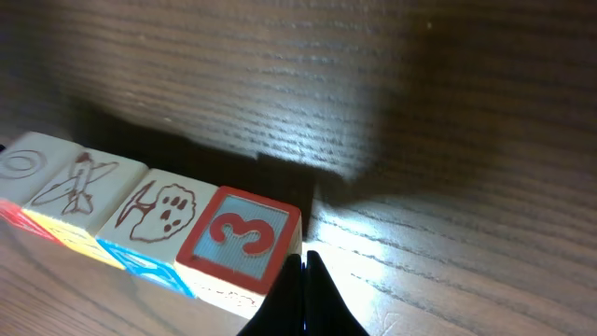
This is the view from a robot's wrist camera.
Input: how far left or right do the fingers have to go to be in line with the whitish block at (77,201)
Report lengths in m.
Output: 0.079 to the left
Input: how far left or right do the fingers have to go to be in line with the pale wooden cube at (245,234)
Report lengths in m.
Output: 0.015 to the left
Input: How far past the fingertips, in the pointing direction, is the whitish block at (77,201)? Report lengths in m.
Output: 0.021
Input: Compute the distance along the gripper's forward axis from the finger tips to the pale wooden cube at (245,234). Report lengths in m.
Output: 0.006
